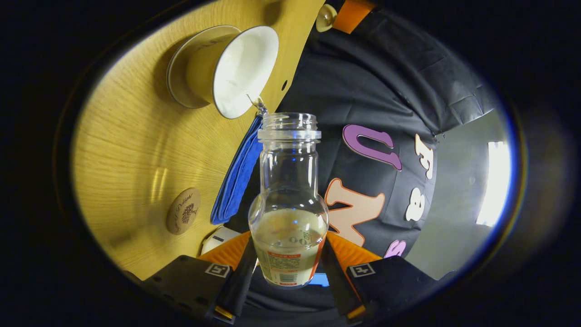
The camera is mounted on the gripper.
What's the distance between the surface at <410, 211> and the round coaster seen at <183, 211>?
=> Roughly 1067 millimetres.
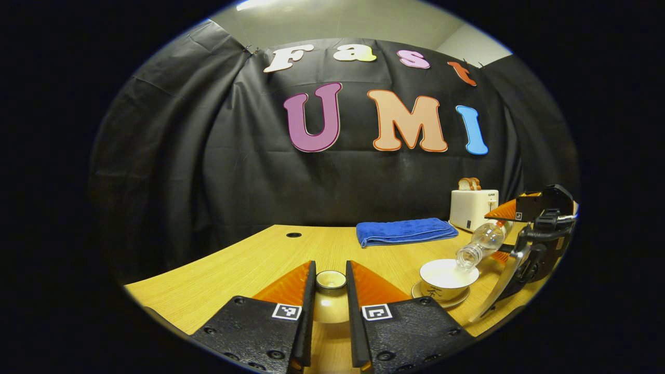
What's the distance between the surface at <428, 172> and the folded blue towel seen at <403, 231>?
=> Roughly 300 millimetres.
